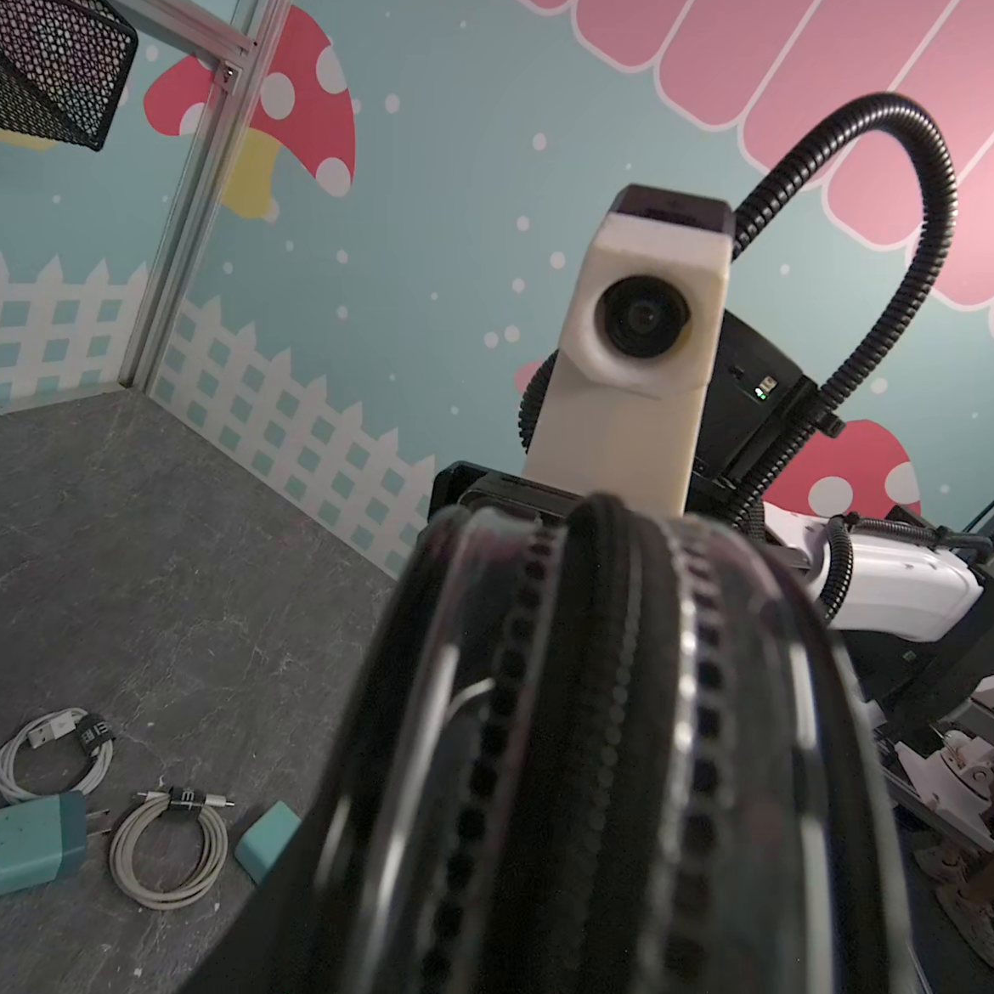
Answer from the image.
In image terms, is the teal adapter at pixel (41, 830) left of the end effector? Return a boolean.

true

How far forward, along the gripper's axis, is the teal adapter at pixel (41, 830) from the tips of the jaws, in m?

0.158 m

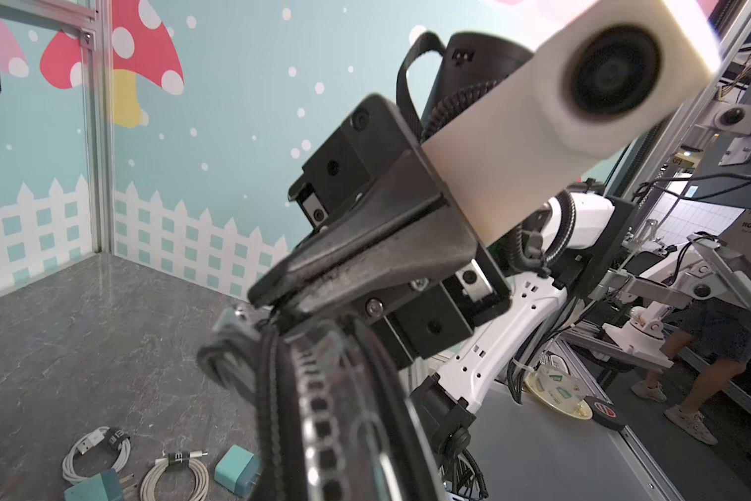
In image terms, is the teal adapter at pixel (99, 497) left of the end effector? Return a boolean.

true

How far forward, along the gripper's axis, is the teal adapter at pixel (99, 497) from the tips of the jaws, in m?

0.157 m

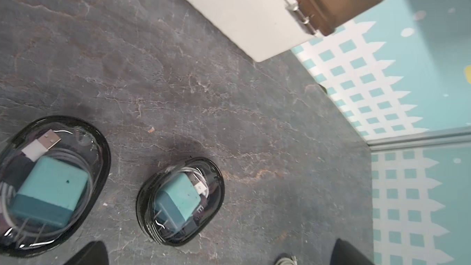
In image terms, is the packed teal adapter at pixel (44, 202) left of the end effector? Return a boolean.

true

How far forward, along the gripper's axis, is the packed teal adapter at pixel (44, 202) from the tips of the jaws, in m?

0.074 m

